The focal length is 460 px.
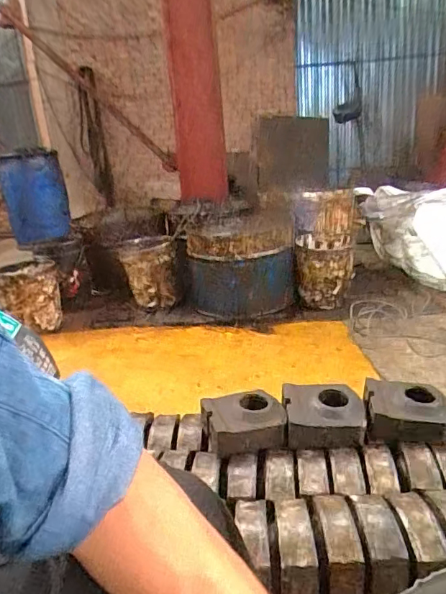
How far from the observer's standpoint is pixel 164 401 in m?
1.82

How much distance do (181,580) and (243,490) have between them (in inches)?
28.88

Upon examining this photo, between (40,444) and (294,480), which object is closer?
(40,444)

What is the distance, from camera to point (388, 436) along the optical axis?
108.1 cm

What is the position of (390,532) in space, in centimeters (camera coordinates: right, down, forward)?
(30.6, 43.1, 84.7)

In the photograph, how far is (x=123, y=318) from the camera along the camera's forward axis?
9.220ft

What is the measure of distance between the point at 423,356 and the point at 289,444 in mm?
1037

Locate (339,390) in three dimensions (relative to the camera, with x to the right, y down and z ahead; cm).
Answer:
(29.1, 23.5, 116.0)

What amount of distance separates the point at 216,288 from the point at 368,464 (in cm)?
156.7

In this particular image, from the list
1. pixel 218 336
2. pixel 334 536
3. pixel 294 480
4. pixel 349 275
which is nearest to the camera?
pixel 334 536

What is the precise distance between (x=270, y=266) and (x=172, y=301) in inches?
24.21

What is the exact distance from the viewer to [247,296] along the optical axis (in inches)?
97.38

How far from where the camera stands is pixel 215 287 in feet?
8.17

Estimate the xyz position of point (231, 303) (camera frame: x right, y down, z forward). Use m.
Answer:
(0.049, 0.037, 2.519)

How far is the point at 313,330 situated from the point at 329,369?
42.8 centimetres

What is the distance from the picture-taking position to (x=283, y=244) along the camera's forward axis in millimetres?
2355

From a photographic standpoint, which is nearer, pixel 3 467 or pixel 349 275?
pixel 3 467

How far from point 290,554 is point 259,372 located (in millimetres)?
1090

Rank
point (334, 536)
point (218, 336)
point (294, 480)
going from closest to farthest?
point (334, 536) → point (294, 480) → point (218, 336)

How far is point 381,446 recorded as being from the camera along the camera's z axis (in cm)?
107.2

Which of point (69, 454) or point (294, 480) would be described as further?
point (294, 480)

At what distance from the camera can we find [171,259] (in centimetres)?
253.4

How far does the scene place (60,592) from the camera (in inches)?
14.79
